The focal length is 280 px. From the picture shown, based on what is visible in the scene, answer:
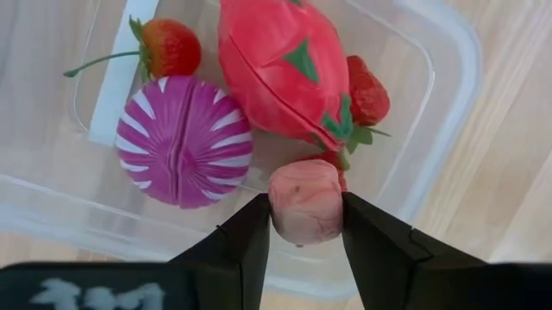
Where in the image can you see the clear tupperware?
(448, 103)

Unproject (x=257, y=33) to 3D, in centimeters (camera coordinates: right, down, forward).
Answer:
(-0.6, -4.0, 8.9)

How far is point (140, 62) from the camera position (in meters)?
0.128

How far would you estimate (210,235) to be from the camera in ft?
0.229

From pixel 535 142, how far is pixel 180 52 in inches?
8.64

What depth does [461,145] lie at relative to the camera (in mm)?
170

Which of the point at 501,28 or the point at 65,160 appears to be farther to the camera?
the point at 501,28

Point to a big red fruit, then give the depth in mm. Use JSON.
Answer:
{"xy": [285, 69], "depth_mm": 88}

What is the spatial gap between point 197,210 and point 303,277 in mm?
79

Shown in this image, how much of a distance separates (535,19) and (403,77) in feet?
0.278

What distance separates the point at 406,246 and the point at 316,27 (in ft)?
0.236

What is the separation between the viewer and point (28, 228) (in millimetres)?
138

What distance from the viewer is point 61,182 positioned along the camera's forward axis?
0.445 ft

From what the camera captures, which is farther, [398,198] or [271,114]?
[398,198]

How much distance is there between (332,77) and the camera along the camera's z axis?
9.4cm

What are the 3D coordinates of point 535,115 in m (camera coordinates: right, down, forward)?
(0.163, -0.026, 0.174)

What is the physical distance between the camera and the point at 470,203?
0.599 feet

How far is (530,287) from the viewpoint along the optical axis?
1.34 inches

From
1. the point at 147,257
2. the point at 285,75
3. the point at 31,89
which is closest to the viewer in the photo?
the point at 285,75
